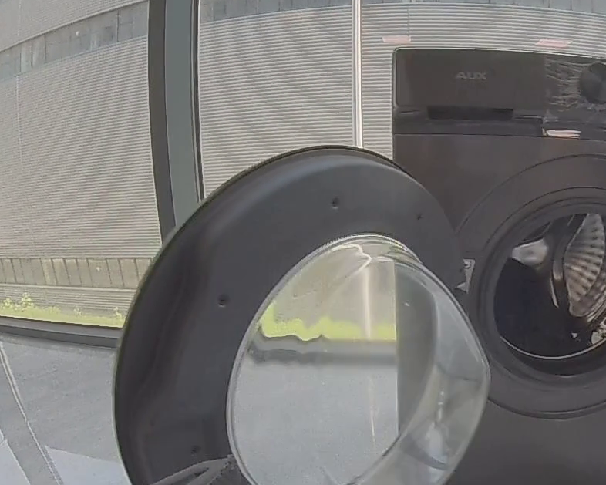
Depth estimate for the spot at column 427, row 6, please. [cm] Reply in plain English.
I'd estimate 105.4 cm.
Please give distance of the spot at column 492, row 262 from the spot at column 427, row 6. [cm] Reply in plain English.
They're about 90.0 cm apart.
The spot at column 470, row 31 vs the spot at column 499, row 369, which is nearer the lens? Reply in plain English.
The spot at column 499, row 369 is nearer.
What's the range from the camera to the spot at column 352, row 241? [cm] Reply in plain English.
The camera is 37.6 cm from the spot at column 352, row 241.
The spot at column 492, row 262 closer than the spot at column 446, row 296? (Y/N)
N
